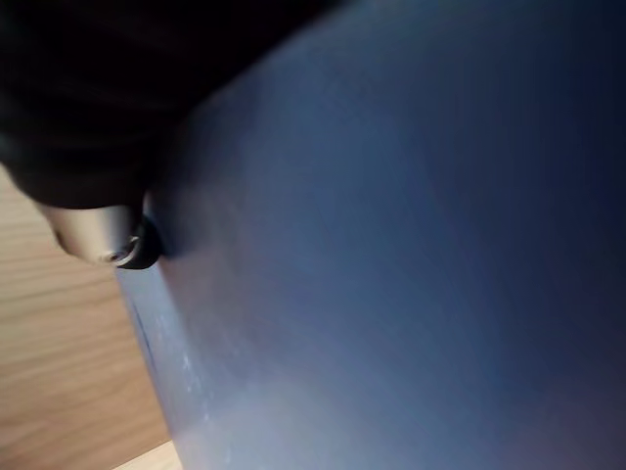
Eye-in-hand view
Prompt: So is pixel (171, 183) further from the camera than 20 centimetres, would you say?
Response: Nope.

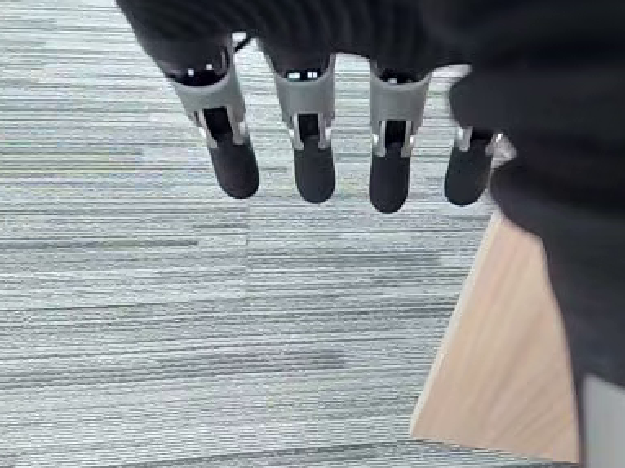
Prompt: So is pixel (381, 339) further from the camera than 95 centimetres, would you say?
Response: Nope.

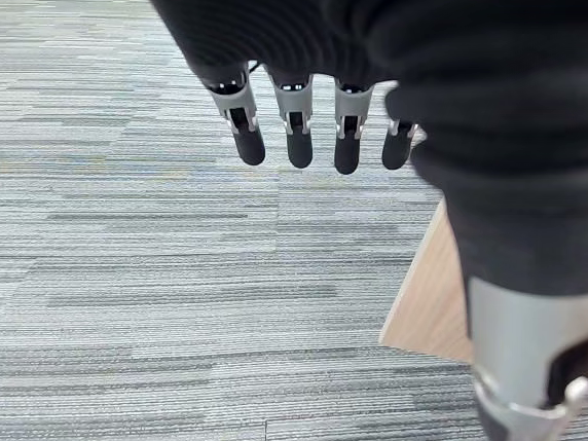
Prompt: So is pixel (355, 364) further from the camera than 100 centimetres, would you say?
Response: Nope.

